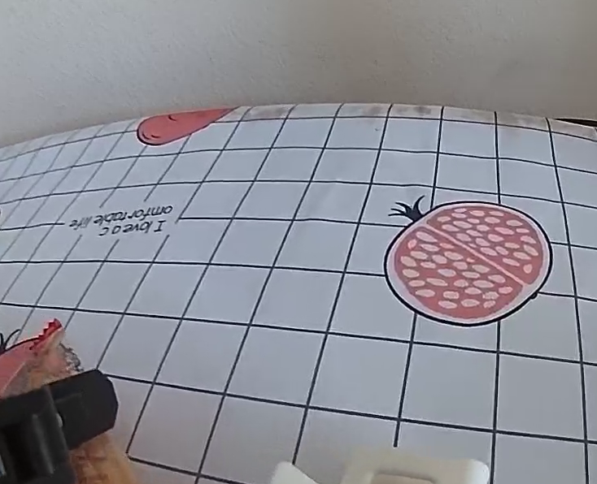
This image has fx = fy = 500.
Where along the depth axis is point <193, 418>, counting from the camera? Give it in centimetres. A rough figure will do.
Approximately 15 cm.
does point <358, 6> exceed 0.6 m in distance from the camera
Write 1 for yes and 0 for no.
0
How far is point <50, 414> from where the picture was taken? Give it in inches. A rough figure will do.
The camera is 3 in from point <50, 414>.
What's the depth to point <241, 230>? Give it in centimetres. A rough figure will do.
The camera is 22 cm from point <241, 230>.
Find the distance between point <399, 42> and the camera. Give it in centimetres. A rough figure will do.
Close to 33 cm.
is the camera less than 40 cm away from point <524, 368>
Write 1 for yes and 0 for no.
1
